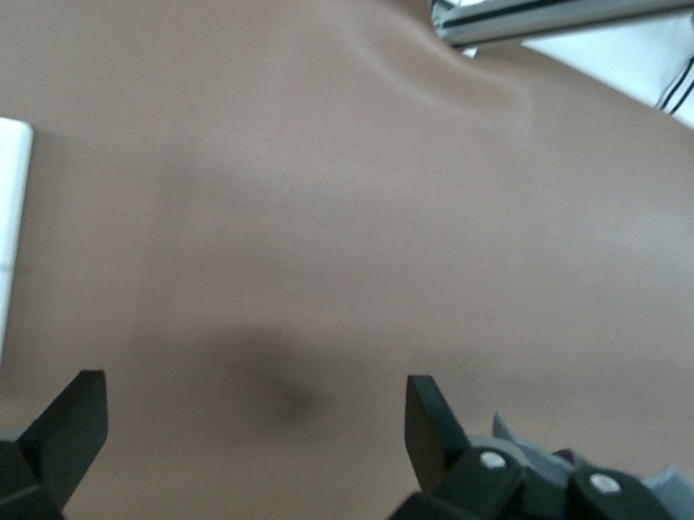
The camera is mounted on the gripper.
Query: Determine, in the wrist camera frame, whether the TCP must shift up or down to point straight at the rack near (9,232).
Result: up
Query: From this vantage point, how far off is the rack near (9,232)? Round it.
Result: about 18 in
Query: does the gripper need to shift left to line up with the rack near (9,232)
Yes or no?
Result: yes
